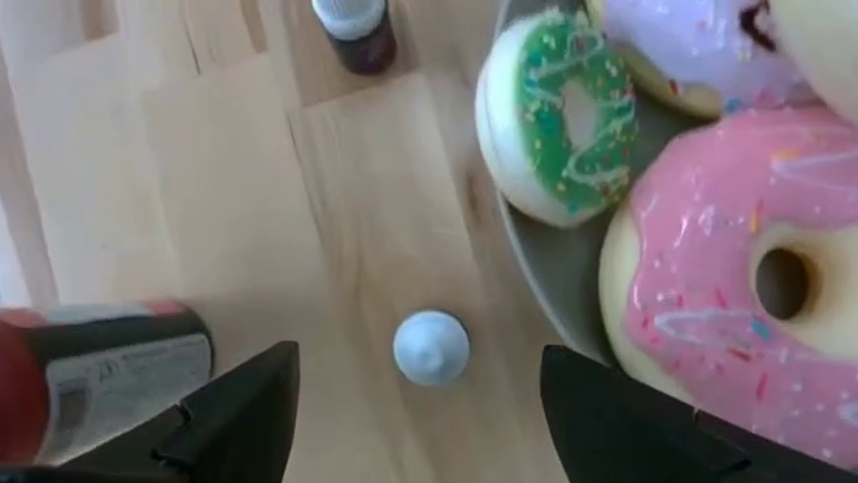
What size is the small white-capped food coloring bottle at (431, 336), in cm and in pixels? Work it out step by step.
Actual size ≈ 1.7 cm
Endpoints: (431, 310), (431, 384)
Size in the image = 384 − 310 = 74 px
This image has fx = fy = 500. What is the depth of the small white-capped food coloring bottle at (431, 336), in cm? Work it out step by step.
Distance = focal length × actual size / size in the image = 500 × 1.7 / 74 = 11.5 cm
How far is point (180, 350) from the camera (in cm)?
14.0
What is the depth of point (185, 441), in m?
0.063
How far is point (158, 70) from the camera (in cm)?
16.1
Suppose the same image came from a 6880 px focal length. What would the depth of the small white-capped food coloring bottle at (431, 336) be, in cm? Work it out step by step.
Distance = focal length × actual size / size in the image = 6880 × 1.7 / 74 = 158.1 cm
